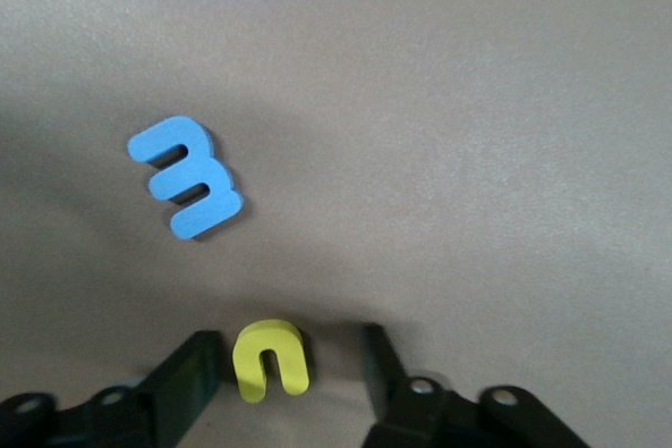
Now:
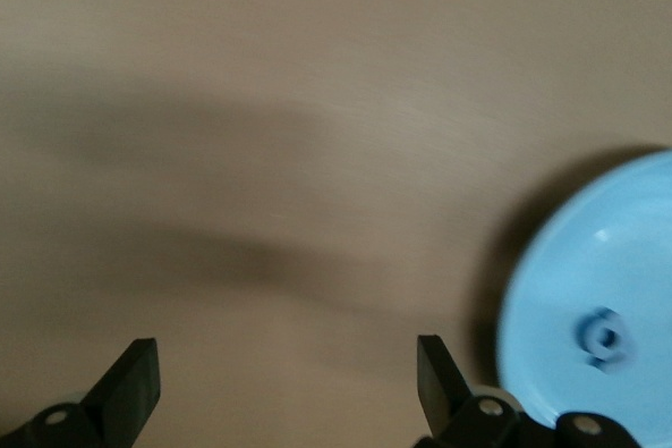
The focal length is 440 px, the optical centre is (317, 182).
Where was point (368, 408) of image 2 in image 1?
out of view
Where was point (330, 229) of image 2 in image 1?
out of view
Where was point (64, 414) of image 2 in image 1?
on the gripper
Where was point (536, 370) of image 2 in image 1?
out of view
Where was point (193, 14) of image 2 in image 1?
out of view
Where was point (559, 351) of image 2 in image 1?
out of view
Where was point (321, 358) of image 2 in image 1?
out of view
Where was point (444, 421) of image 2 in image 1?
on the gripper
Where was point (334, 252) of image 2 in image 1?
out of view
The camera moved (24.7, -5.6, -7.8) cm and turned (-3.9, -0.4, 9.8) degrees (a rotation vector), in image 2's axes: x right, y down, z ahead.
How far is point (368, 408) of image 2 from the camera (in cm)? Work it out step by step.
Match in image 1: out of view, so can't triangulate
Estimated depth ≈ 25.0 cm
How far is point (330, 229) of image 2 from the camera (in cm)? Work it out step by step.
Match in image 1: out of view, so can't triangulate
Estimated depth ≈ 23.6 cm
